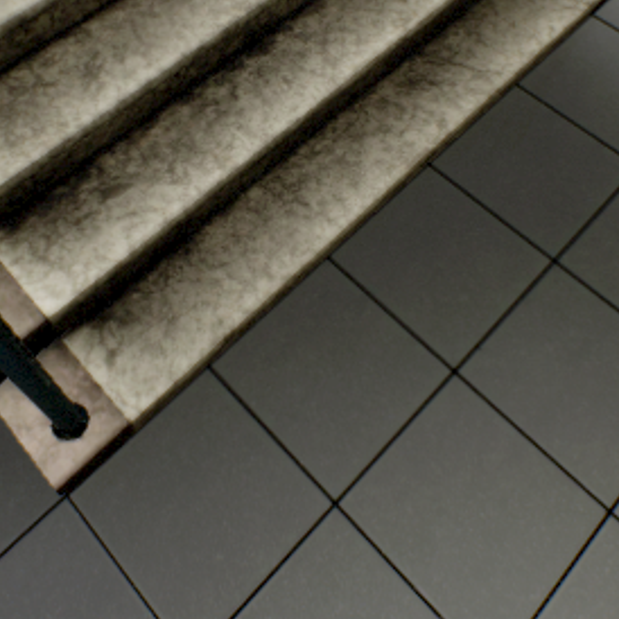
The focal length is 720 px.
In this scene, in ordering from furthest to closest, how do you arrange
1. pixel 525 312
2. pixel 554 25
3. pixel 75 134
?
pixel 554 25 > pixel 525 312 > pixel 75 134

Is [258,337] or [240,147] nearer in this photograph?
[240,147]

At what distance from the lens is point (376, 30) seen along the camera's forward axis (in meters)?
2.21

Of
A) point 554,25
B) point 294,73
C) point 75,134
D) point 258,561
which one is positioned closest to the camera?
point 75,134

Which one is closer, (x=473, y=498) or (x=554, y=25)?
(x=473, y=498)

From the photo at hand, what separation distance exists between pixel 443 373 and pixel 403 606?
594mm

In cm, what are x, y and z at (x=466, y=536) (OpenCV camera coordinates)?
(39, 55, 205)

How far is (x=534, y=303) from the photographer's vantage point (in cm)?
229

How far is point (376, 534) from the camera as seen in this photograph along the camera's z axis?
6.68 feet

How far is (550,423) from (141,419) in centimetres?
112

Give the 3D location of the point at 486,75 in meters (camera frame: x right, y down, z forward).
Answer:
(0.60, -0.80, 2.39)

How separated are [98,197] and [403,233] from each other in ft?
3.20

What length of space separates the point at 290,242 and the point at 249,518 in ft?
2.41

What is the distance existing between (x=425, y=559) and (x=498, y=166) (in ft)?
4.05

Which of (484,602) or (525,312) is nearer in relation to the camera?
(484,602)

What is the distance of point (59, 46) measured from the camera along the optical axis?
1.90 m

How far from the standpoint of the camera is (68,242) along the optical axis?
1879 millimetres

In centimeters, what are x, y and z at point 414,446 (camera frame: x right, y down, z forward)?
(27, 34, 212)

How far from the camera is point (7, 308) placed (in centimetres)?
181

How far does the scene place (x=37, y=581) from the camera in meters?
1.94

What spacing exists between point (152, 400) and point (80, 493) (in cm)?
33

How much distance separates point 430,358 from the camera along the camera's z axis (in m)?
2.21

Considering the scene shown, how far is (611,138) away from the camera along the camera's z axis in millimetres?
2535
